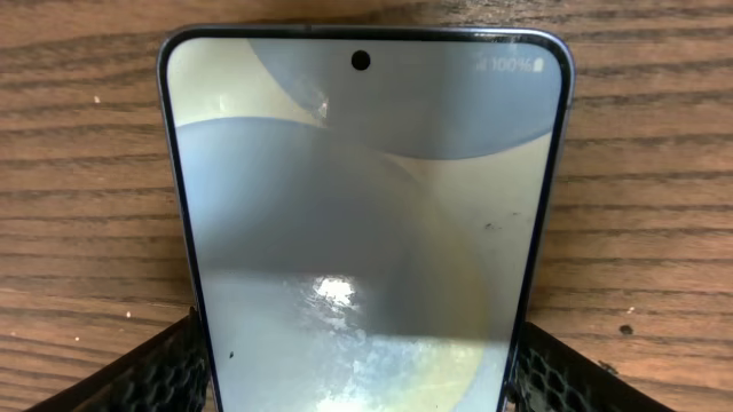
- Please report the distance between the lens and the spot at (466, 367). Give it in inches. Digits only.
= 3.6
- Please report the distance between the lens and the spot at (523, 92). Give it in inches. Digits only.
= 2.8
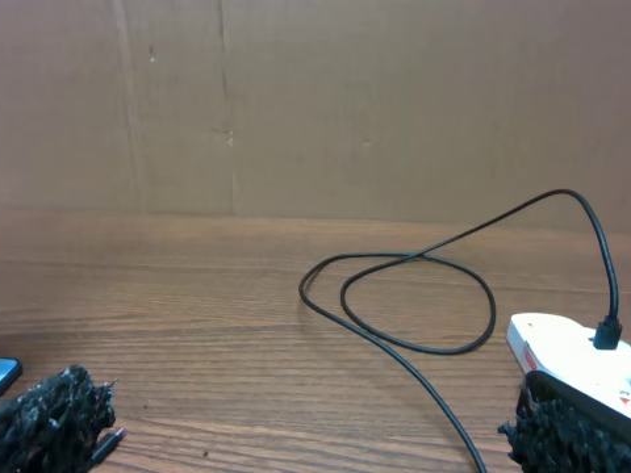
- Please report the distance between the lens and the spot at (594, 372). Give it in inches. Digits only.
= 11.4
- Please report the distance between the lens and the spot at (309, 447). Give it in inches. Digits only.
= 11.5
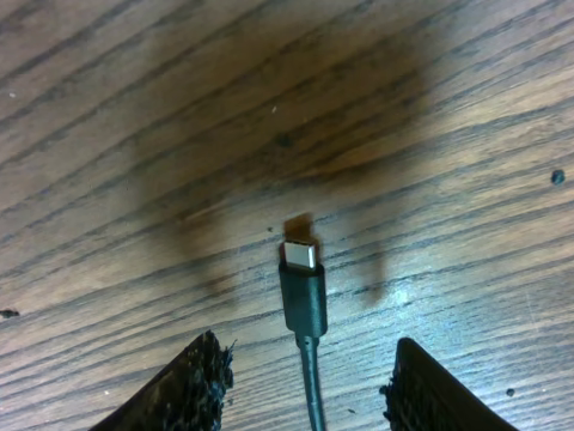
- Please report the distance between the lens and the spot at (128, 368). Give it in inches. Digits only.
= 4.8
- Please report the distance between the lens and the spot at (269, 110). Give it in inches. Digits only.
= 3.5
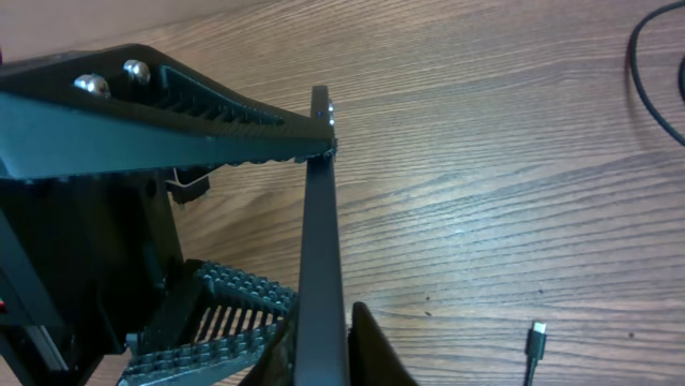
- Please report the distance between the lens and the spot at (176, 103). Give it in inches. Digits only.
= 4.4
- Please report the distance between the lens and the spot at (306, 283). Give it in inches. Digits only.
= 2.8
